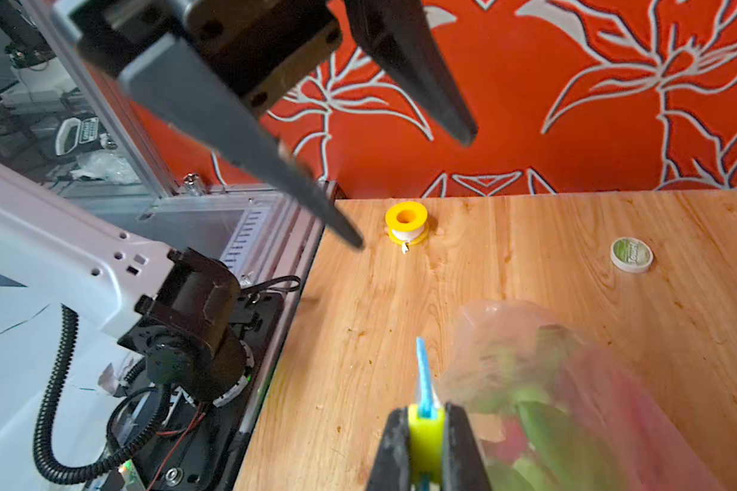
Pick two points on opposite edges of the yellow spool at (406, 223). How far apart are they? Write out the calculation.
Real span: about 6.0 cm
Edge pixels: (406, 202), (406, 245)
Span in the image = 245 - 202 = 43 px
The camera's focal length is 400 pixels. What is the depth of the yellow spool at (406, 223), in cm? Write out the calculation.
Depth = focal length * real span / span in the image = 400 * 6.0 / 43 = 55.8 cm
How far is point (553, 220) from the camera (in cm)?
55.7
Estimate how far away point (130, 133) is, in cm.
62.8
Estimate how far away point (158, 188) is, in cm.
68.5
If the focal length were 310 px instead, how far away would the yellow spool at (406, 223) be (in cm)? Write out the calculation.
Depth = focal length * real span / span in the image = 310 * 6.0 / 43 = 43.3 cm
